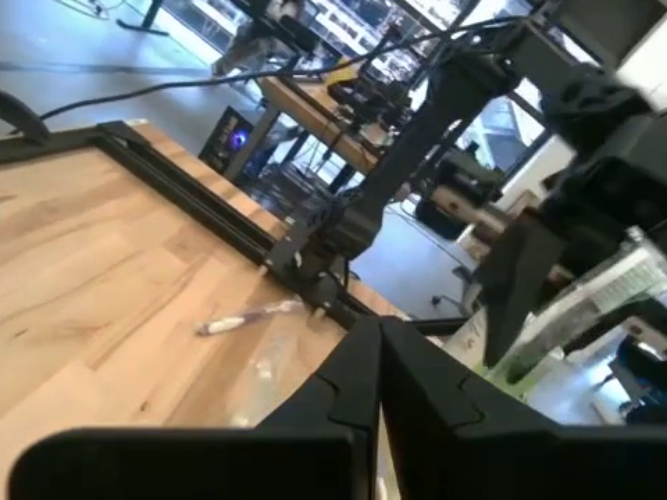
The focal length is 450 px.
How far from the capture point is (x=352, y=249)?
2.150ft

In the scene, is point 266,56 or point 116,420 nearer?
point 116,420

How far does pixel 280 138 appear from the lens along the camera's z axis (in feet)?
9.214

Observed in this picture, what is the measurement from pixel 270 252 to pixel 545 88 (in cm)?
44.6

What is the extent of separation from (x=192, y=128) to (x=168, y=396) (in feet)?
10.051

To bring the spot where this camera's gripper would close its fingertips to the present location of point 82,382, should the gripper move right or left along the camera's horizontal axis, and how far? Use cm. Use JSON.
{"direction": "left", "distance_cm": 22.2}

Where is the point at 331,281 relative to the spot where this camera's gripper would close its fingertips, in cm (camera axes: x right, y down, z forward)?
(-1.5, 2.9, 60.5)

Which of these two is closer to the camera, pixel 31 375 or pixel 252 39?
pixel 31 375

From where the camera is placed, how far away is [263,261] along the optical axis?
2.241ft

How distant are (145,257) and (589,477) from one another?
1.861ft

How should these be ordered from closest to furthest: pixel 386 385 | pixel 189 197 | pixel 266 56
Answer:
pixel 386 385 → pixel 189 197 → pixel 266 56

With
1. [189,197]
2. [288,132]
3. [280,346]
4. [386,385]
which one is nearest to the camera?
[386,385]

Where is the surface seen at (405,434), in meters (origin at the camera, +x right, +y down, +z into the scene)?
(0.013, 0.033, 0.080)

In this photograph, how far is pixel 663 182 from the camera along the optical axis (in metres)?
0.207

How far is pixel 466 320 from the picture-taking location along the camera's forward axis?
26.73 inches

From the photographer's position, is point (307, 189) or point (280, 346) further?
point (307, 189)

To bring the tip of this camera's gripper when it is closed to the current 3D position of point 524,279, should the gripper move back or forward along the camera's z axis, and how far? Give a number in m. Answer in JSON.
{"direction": "forward", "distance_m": 0.122}

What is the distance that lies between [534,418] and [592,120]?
317 mm

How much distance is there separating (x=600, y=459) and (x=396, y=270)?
11.657 feet

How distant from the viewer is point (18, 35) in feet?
9.046

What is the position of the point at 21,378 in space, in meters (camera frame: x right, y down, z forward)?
(-0.242, 0.100, 0.349)

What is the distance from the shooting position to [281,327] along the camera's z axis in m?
0.610

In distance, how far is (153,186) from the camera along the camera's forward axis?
26.74 inches

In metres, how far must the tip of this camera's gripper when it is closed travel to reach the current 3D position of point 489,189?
0.182

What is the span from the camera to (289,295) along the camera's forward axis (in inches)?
26.86

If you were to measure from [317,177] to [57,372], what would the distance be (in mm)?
2801

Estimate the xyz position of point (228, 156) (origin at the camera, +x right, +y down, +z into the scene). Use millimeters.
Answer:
(-586, -525, 2532)
